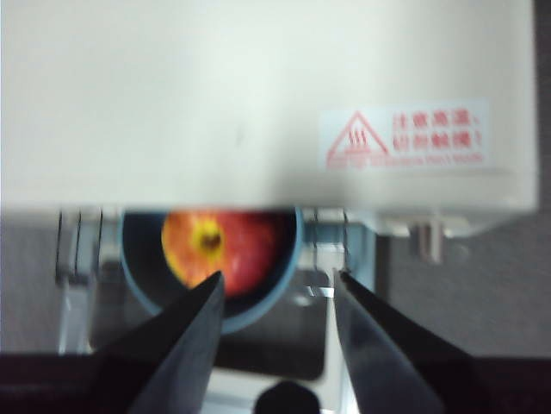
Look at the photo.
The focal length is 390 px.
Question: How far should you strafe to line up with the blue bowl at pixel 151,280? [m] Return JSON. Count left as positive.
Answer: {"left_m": 0.078}

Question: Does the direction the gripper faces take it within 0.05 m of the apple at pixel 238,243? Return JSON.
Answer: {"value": true}

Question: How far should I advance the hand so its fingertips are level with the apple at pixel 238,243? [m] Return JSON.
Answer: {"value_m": 0.073}

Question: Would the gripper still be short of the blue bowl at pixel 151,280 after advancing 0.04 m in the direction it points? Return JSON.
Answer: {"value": true}

